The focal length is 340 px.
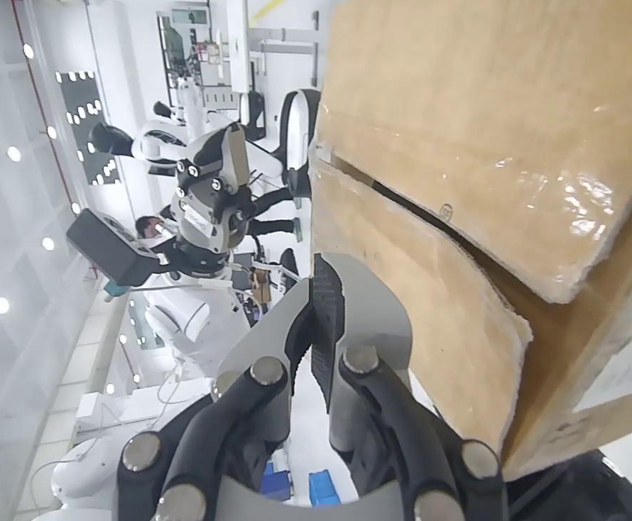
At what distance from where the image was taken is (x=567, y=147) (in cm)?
11.0

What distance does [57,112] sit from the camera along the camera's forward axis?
6.22 metres

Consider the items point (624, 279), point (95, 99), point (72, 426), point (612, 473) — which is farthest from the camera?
point (95, 99)

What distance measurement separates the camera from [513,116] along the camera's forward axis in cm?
13.1

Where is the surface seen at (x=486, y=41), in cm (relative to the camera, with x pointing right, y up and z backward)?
(7.1, 9.1, -14.1)

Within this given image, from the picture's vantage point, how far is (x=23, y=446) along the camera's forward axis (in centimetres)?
446.2

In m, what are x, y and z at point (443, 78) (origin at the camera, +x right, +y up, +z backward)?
(0.063, 0.091, -0.171)

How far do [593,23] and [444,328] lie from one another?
13.8 centimetres

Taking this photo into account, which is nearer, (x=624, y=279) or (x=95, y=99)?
(x=624, y=279)

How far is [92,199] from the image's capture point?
693.0cm

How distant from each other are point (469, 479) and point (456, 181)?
137 mm

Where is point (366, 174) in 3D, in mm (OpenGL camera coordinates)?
(38, 68, -274)

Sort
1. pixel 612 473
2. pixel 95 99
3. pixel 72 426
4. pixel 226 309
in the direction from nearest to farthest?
pixel 612 473 → pixel 226 309 → pixel 72 426 → pixel 95 99

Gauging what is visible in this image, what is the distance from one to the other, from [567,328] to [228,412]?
124 mm

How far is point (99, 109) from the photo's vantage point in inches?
258.85

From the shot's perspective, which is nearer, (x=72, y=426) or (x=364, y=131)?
(x=364, y=131)

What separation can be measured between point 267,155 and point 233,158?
2220 millimetres

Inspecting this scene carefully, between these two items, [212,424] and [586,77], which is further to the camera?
[586,77]

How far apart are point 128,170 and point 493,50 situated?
7779mm

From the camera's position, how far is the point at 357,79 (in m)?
0.27

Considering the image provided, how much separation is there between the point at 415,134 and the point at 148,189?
299.60 inches

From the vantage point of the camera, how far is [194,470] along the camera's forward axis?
0.06 m

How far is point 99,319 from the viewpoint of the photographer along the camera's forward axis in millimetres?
6334
